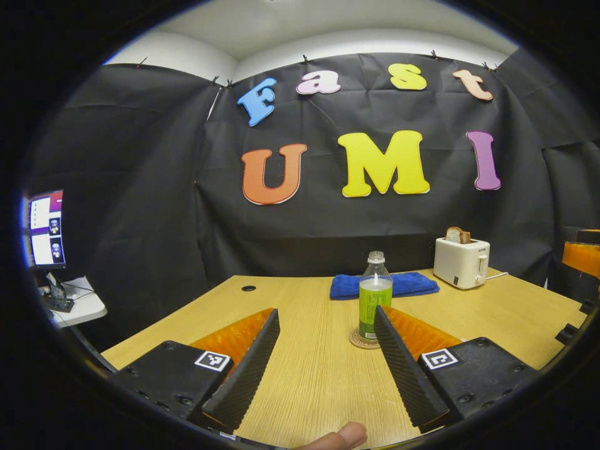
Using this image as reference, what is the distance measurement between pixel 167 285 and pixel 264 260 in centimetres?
45.2

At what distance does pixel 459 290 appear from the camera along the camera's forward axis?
41.8 cm

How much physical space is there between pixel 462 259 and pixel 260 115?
3.461 ft

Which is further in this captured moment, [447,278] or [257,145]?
[257,145]

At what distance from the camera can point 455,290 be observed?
1.393ft

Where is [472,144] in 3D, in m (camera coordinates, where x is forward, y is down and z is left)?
(0.546, -0.410, -0.720)

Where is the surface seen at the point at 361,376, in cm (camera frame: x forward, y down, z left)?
(20.5, 25.6, -8.2)

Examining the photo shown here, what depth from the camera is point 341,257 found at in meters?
0.72

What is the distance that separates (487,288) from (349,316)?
1.484 ft

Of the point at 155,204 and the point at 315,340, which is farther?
the point at 155,204

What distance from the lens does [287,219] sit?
767mm

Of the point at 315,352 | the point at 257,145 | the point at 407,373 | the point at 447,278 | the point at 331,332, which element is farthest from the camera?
the point at 257,145

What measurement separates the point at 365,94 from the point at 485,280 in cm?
97.5

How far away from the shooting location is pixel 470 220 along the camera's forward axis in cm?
58.8

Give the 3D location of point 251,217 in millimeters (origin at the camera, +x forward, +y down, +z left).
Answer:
(804, -34, 200)

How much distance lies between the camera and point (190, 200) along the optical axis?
82.4cm

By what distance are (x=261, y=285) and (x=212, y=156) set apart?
706mm

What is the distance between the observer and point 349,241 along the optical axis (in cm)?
70.3

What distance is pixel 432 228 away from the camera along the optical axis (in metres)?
0.62

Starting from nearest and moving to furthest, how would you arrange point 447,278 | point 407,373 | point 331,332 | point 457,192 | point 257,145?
1. point 407,373
2. point 331,332
3. point 447,278
4. point 457,192
5. point 257,145

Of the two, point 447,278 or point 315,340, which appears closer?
point 315,340

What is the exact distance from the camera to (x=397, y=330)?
0.10 m

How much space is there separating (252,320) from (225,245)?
78.7 centimetres
